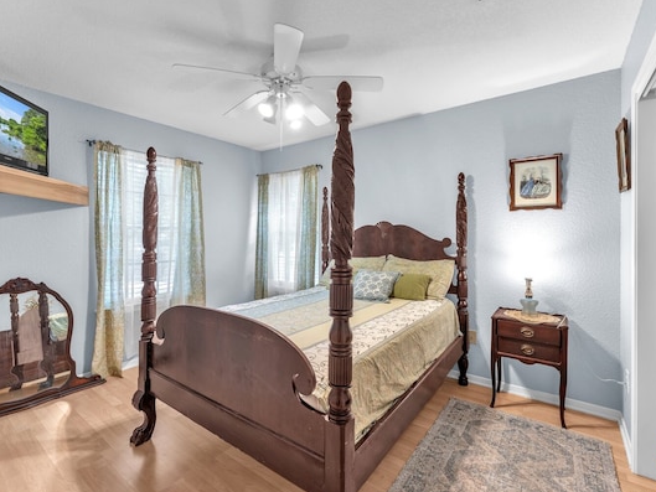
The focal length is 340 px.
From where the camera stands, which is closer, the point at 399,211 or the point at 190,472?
the point at 190,472

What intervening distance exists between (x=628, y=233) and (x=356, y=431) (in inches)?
84.5

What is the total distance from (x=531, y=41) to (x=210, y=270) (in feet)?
12.1

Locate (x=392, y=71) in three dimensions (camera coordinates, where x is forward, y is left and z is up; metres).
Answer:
(2.48, -0.47, 1.28)

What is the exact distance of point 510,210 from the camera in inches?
117

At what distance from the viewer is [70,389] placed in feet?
9.40

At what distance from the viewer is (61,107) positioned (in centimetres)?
287

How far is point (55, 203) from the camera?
2.90 m

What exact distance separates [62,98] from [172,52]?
1.47 metres

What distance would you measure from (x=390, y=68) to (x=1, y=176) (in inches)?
107

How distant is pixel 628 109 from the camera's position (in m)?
2.24

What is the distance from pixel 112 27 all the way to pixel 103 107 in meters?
1.48

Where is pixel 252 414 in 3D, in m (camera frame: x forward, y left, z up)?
(1.63, 0.36, -0.80)

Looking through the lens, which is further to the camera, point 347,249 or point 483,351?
point 483,351

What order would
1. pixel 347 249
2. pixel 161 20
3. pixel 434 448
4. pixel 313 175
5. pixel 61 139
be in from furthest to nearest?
pixel 313 175 > pixel 61 139 > pixel 434 448 > pixel 161 20 > pixel 347 249

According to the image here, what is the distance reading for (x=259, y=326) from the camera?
158 centimetres

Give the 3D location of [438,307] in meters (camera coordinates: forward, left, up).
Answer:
(2.80, -0.88, -0.50)

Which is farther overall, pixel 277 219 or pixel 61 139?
pixel 277 219

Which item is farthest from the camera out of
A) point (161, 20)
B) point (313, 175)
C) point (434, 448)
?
point (313, 175)

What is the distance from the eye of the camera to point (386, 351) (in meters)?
1.88

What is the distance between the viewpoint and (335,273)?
53.4 inches

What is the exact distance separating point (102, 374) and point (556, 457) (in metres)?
3.61

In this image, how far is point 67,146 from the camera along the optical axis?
9.62 feet
